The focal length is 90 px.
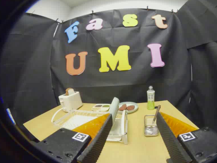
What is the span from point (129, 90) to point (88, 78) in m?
0.477

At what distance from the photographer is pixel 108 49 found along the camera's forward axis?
0.940 meters

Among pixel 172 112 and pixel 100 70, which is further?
pixel 100 70

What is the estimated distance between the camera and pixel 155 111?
1.800 feet

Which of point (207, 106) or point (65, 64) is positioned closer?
point (207, 106)

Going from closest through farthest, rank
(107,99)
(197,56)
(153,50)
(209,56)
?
(209,56) < (197,56) < (153,50) < (107,99)

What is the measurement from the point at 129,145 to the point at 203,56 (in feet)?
3.046

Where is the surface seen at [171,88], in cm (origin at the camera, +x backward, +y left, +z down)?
(-76.1, -62.6, 8.2)

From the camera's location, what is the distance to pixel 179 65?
2.330 feet

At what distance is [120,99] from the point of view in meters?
0.934

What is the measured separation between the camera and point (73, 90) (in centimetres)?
84.4

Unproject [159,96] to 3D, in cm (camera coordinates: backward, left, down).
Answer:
(-81.5, -50.7, 18.6)

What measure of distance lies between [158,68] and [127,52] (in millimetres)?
366

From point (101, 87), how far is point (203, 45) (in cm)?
113.9

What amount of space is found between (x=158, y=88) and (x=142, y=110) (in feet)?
1.208

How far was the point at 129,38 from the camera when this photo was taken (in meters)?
0.878

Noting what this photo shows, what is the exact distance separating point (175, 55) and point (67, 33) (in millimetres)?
1437

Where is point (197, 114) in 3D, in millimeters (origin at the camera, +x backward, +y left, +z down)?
(-501, -819, 396)

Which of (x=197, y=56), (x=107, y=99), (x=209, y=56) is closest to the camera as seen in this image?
(x=209, y=56)

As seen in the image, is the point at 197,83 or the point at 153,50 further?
the point at 153,50

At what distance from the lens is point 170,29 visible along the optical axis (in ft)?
2.247

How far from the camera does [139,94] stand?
876 mm

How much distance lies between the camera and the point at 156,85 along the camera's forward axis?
2.689 feet
